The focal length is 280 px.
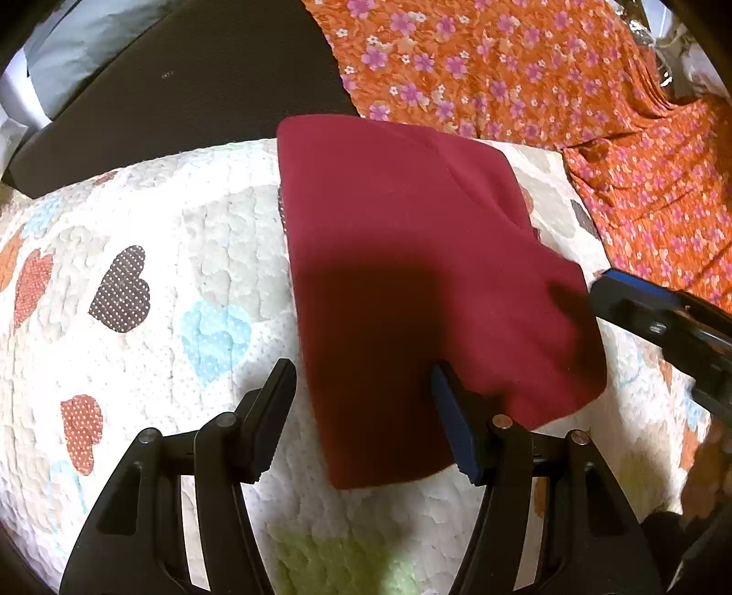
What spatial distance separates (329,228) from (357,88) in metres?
0.260

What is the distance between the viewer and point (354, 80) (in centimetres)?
27.2

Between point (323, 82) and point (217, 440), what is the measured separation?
363 millimetres

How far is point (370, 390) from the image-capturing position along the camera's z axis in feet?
0.408

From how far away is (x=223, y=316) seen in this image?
170mm

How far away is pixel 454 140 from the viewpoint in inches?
8.10

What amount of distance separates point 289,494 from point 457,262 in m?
0.157

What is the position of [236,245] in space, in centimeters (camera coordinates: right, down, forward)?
(-9.5, -4.1, 19.6)

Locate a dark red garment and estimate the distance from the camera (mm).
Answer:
(411,283), 143 mm

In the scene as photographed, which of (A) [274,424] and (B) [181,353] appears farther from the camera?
(B) [181,353]

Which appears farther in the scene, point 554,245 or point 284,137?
point 554,245

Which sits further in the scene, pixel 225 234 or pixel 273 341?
pixel 225 234

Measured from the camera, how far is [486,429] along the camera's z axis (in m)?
0.073

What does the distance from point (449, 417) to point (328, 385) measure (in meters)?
0.058

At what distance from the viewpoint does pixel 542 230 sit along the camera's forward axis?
265 millimetres

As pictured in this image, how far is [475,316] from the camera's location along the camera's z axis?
5.46 inches

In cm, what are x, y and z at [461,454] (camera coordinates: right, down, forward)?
(3.0, 4.8, 7.4)

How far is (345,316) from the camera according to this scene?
0.137 meters

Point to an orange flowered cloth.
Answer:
(526, 68)
